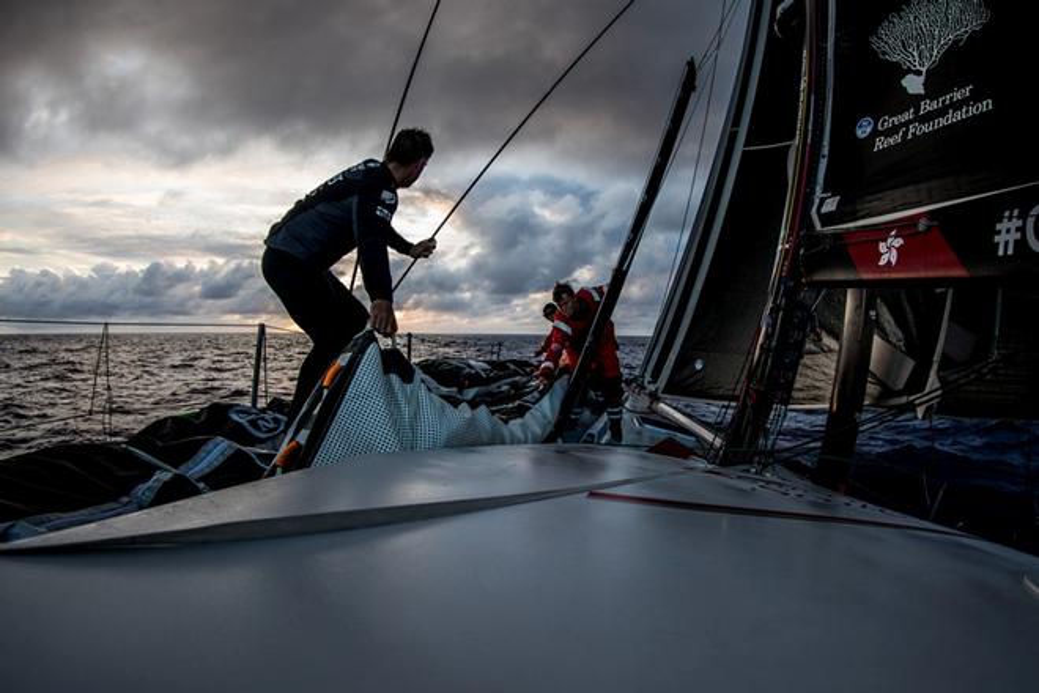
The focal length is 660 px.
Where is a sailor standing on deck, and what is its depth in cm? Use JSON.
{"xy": [336, 237], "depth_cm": 330.8}
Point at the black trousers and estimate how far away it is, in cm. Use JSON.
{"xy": [314, 315], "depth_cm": 331.7}
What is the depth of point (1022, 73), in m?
2.394
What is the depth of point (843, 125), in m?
3.127
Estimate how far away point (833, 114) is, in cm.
314.5
